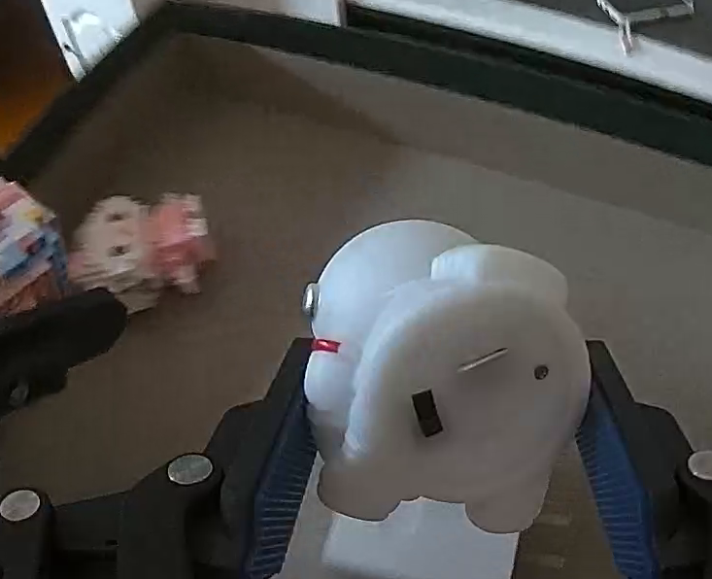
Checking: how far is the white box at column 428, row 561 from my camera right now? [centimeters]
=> 14.5
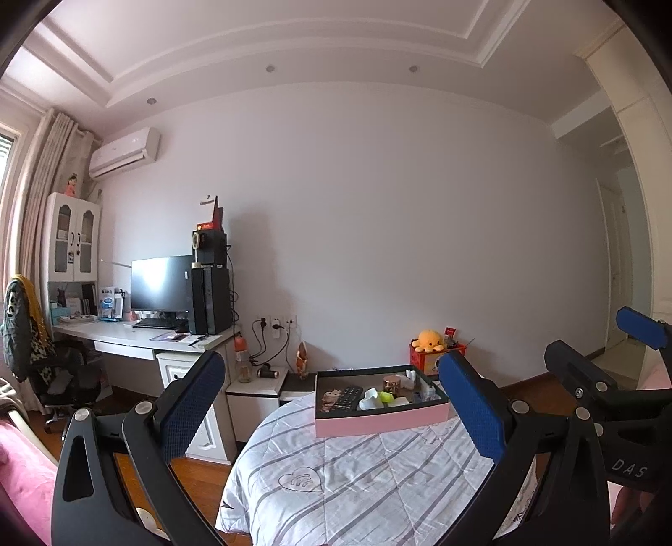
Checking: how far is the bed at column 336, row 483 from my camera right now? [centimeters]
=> 29.9
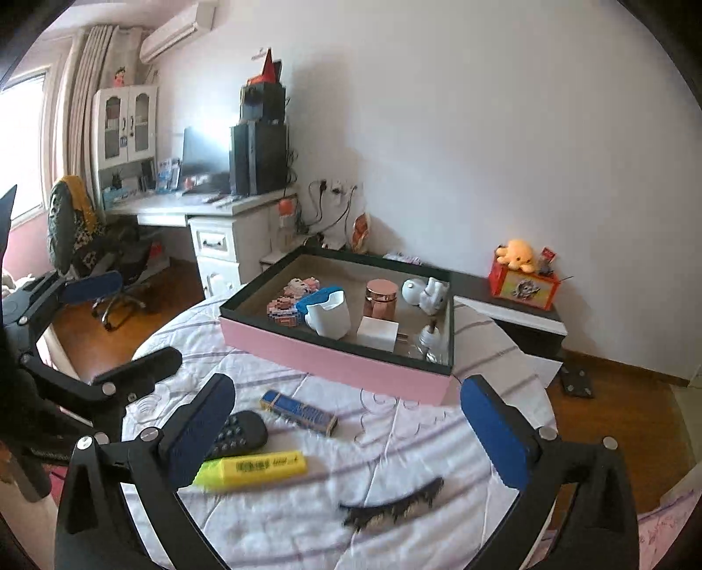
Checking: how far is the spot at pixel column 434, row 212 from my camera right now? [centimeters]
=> 122.6
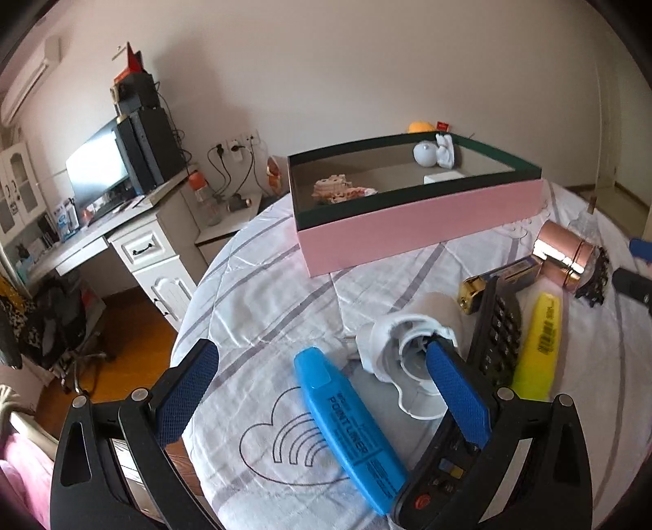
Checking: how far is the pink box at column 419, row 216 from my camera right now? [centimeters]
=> 19.5
